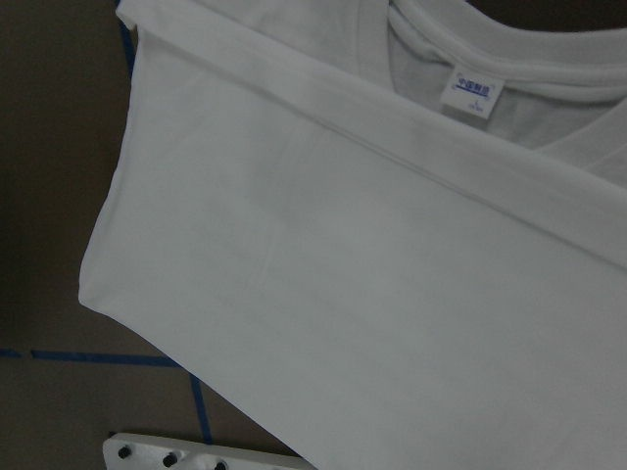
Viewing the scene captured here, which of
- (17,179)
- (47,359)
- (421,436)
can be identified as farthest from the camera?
(47,359)

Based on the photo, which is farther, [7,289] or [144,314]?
[7,289]

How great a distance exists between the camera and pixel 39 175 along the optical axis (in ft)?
1.484

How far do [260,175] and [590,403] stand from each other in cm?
26.7

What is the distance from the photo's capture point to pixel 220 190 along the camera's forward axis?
361 millimetres

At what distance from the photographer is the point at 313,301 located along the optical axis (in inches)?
13.57

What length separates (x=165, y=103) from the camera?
0.367 m

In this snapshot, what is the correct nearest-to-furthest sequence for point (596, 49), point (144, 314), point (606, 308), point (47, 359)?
point (596, 49) → point (606, 308) → point (144, 314) → point (47, 359)

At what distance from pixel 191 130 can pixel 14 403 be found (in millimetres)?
436

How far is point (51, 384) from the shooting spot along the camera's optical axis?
20.03 inches

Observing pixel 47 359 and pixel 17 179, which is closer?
pixel 17 179

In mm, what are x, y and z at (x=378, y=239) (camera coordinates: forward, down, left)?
(315, 4, -44)

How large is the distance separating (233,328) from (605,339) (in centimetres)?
26.6

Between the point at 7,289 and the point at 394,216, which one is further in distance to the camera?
the point at 7,289

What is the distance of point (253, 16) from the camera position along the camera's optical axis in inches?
12.68

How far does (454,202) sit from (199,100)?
0.208m

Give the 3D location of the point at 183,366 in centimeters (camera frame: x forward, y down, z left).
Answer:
(41.1, 12.1, 11.9)

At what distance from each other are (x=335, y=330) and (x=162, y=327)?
0.553ft

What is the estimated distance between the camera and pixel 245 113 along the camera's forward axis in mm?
340

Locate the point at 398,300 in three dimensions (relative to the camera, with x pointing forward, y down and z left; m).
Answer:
(0.317, 0.047, -0.058)

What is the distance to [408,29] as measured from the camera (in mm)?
283

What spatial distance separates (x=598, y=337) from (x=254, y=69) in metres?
0.287

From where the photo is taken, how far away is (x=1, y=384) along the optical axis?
55.1 centimetres
